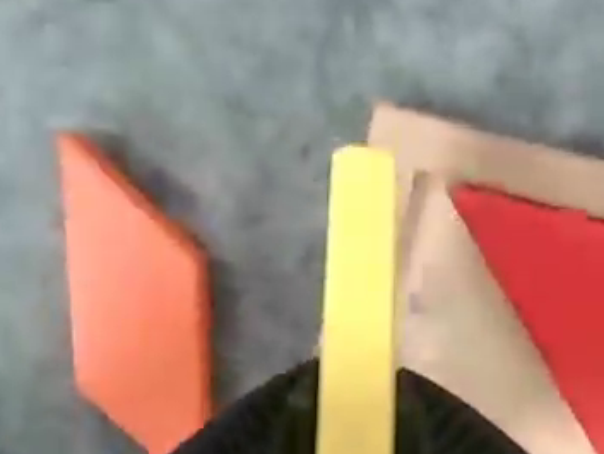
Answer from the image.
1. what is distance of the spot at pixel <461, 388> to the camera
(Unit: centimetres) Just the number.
14.6
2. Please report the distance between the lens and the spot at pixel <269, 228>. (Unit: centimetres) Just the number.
15.6
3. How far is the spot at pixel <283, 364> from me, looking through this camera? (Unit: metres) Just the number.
0.159
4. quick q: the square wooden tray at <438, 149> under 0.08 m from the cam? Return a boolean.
False
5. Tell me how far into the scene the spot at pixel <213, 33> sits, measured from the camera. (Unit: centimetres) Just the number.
15.4
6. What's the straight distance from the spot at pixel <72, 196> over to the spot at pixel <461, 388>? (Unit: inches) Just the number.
3.2
